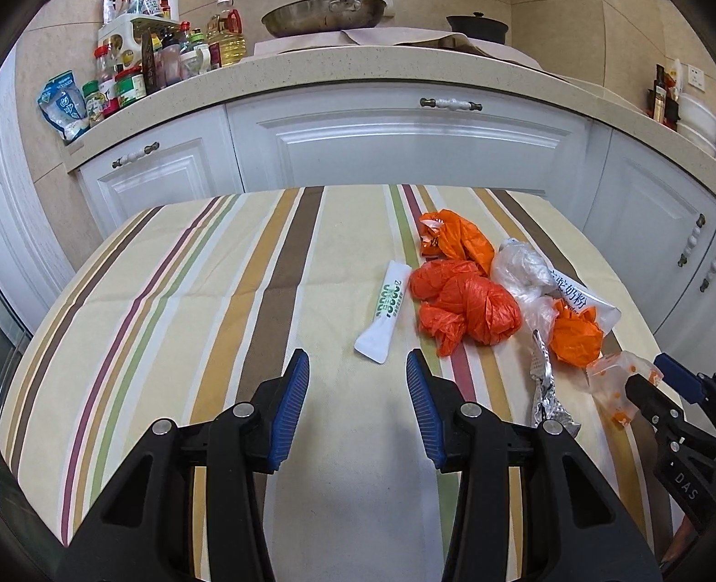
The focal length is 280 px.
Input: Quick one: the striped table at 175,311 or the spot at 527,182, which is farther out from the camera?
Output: The spot at 527,182.
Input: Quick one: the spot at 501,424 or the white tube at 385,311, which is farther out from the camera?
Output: The white tube at 385,311.
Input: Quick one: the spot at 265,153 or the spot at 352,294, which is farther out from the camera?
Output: The spot at 265,153.
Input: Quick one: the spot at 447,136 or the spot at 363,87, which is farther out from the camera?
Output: The spot at 447,136.
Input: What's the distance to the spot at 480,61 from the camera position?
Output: 32.9cm.
